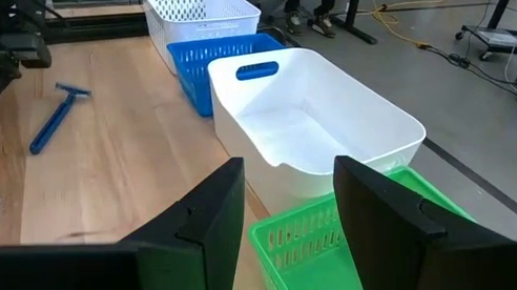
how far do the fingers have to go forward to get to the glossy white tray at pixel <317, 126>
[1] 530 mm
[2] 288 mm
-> [2] 288 mm
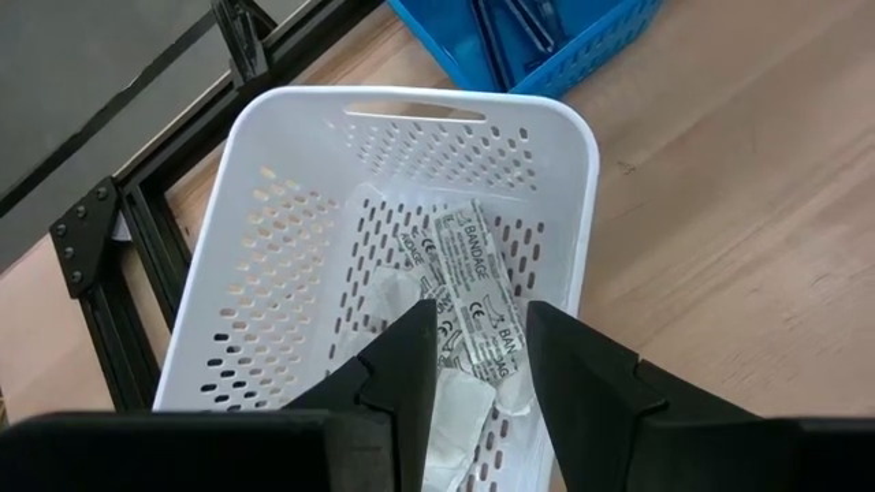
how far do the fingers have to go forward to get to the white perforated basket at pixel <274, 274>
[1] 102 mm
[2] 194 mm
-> [1] 102 mm
